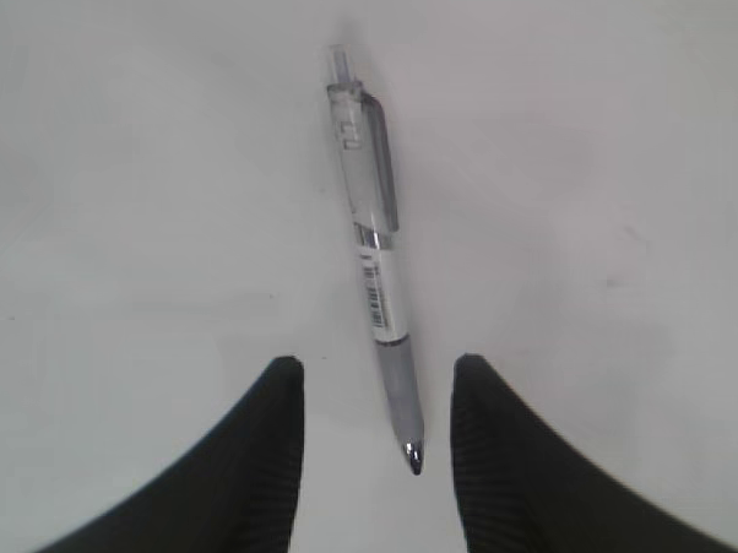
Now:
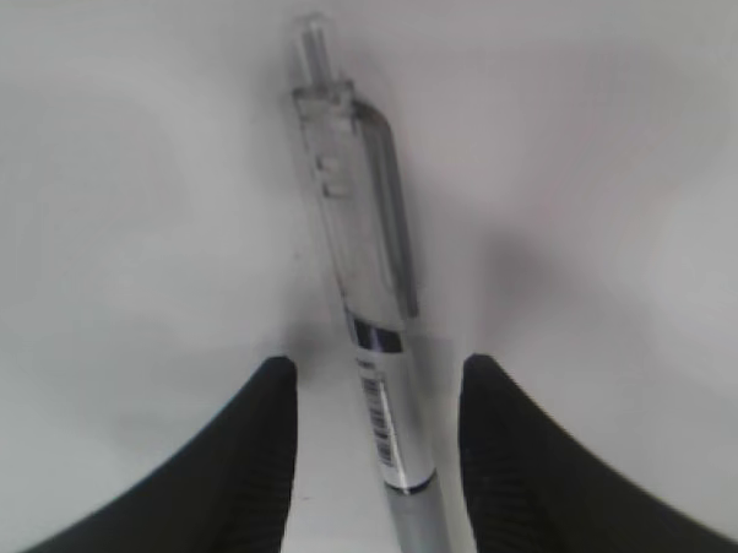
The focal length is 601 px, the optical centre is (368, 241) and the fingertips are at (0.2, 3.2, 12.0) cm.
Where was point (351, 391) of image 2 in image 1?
[354, 280]
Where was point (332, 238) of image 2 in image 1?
[347, 176]
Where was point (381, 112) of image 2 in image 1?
[378, 100]
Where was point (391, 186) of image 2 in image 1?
[384, 145]
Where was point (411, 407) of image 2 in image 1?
[395, 287]
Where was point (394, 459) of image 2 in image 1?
[382, 321]
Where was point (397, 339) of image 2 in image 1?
[387, 240]
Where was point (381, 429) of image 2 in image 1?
[374, 301]
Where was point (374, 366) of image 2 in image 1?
[371, 257]
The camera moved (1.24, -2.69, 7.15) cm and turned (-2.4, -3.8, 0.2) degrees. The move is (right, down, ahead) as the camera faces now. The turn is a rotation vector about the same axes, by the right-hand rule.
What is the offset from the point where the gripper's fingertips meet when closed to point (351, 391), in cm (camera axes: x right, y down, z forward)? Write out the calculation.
Match in image 1: (354, 280)
Lens distortion: small
With the camera's turn undone = (354, 280) rotated by (2.4, 3.8, -0.2) degrees = (394, 255)
Shift in y = 255 - 391 = -136 px
Pixels from centre = 255 - 241 = 14 px
Depth = (focal length * move down - pixels from centre * move ahead) / shift = (601 * (-2.69) - 14 * 7.15) / (-136) = (-1616.69 - 100.1) / (-136) = -1716.79 / (-136) = 12.6 cm
Right of the camera = (x - centre x) * depth / focal length = (351 - 368) * 12.6 / 601 = -0.4 cm
Down from the camera = (y - centre y) * depth / focal length = (391 - 241) * 12.6 / 601 = 3.1 cm
Offset = (right, down, depth) - fingertips = (-0.4, 3.1, 12.6) - (0.2, 3.2, 12.0) = (-0.6, -0.1, 0.6) cm
Is that point where the fingertips would close? maybe
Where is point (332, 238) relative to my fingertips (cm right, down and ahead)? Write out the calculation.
Match in image 1: (347, 176)
Lens distortion: small
With the camera's turn undone = (347, 176) rotated by (2.4, 3.8, -0.2) degrees = (387, 150)
Shift in y = 150 - 238 = -88 px
Pixels from centre = 150 - 241 = -91 px
Depth = (focal length * move down - pixels from centre * move ahead) / shift = (601 * (-2.69) - (-91) * 7.15) / (-88) = (-1616.69 - (-650.65)) / (-88) = -966.04 / (-88) = 11.0 cm
Right of the camera = (x - centre x) * depth / focal length = (332 - 368) * 11.0 / 601 = -0.7 cm
Down from the camera = (y - centre y) * depth / focal length = (238 - 241) * 11.0 / 601 = -0.1 cm
Offset = (right, down, depth) - fingertips = (-0.7, -0.1, 11.0) - (0.2, 3.2, 12.0) = (-0.9, -3.3, -1.0) cm
Is that point where the fingertips would close? no
